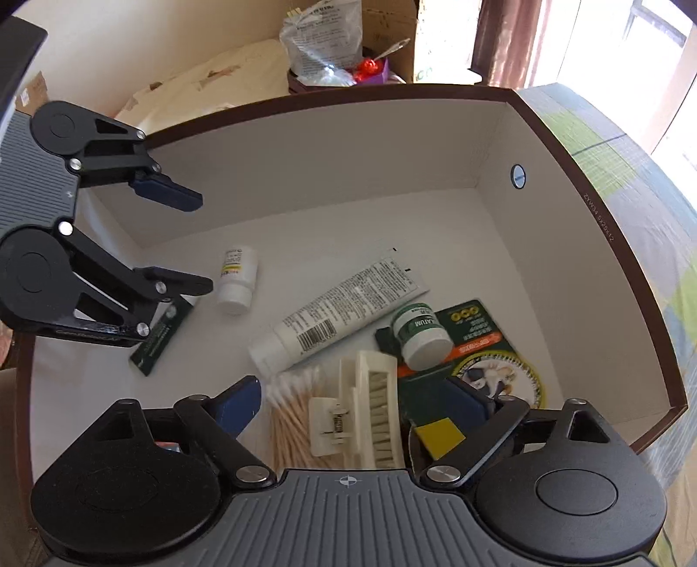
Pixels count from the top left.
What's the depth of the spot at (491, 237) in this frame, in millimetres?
Estimated at 264 mm.
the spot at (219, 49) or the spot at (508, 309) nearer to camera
The spot at (508, 309), I think.
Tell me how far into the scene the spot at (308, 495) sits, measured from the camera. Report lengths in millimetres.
Close to 52 mm.
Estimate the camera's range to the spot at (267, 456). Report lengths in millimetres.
About 188 mm.
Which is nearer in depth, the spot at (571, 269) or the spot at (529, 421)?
Should be the spot at (529, 421).
